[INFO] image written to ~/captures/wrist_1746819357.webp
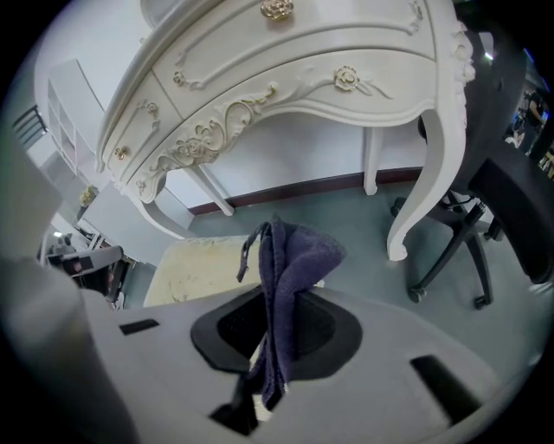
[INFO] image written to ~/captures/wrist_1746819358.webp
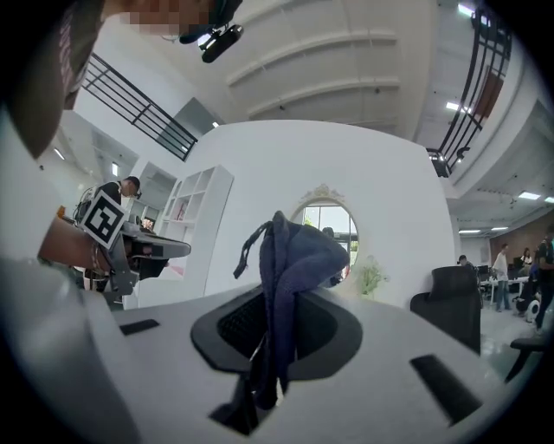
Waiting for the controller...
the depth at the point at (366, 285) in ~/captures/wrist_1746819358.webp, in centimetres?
50.9
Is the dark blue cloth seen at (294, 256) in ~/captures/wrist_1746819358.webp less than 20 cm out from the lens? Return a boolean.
true
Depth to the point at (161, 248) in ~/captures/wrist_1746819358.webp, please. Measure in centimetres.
17.4
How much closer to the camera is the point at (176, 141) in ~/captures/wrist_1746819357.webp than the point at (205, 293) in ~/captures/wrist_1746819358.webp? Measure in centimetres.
84.7
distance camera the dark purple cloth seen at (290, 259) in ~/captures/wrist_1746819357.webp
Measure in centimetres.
9.4
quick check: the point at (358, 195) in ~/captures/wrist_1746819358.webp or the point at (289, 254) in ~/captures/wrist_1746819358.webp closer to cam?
point at (289, 254) in ~/captures/wrist_1746819358.webp
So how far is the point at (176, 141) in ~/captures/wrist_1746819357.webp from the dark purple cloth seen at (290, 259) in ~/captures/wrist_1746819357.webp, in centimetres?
28.5
